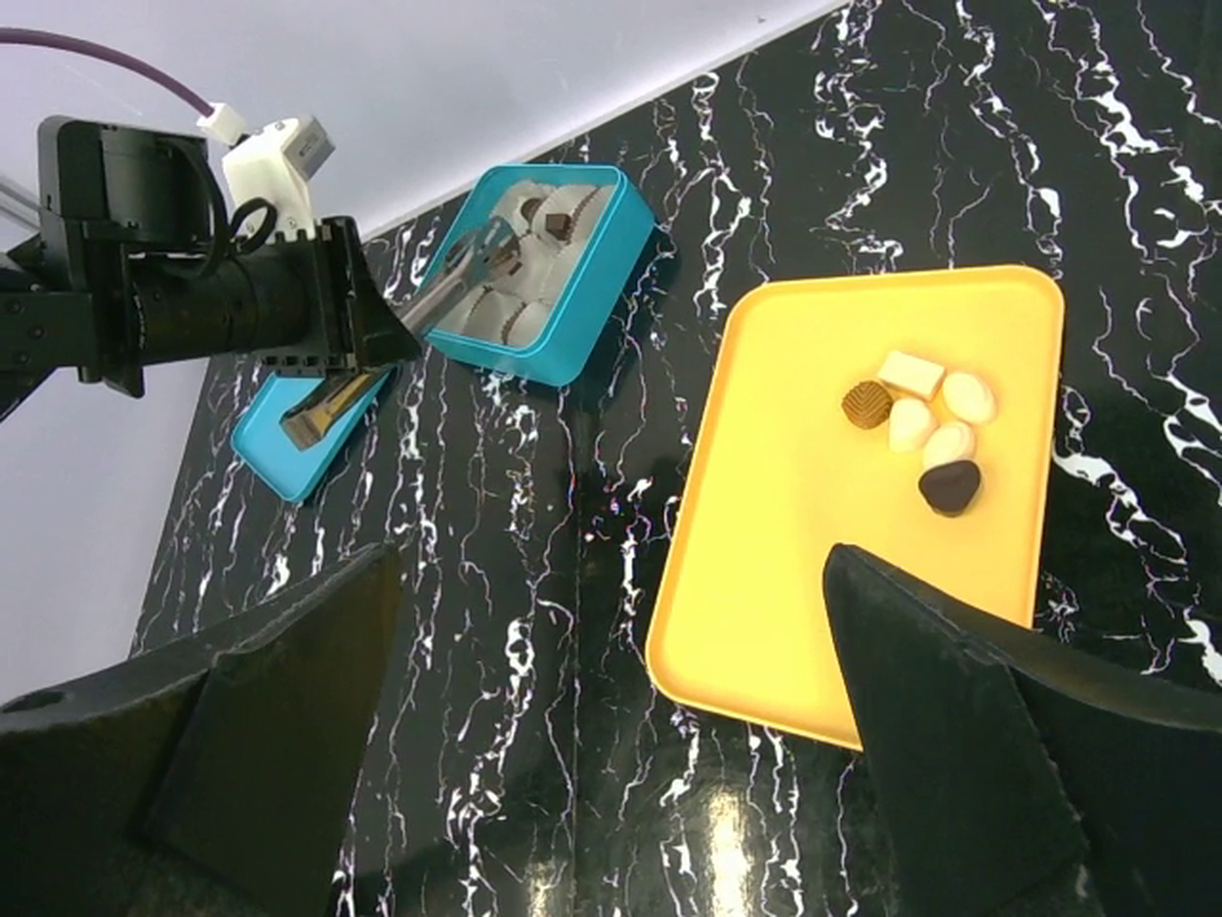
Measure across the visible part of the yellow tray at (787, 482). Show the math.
Physical span ~ 22.3 cm
Edges: (698, 447), (1040, 533)
Apparent span = sqrt((1040 - 698)**2 + (533 - 447)**2) = 353 px
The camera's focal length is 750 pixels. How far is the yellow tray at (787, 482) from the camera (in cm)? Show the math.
Depth = focal length * physical span / apparent span = 750 * 22.3 / 353 = 47.4 cm
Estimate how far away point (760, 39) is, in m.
0.69
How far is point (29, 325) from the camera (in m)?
0.33
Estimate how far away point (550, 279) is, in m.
0.67
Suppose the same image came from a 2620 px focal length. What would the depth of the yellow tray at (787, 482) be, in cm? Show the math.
Depth = focal length * physical span / apparent span = 2620 * 22.3 / 353 = 165.5 cm
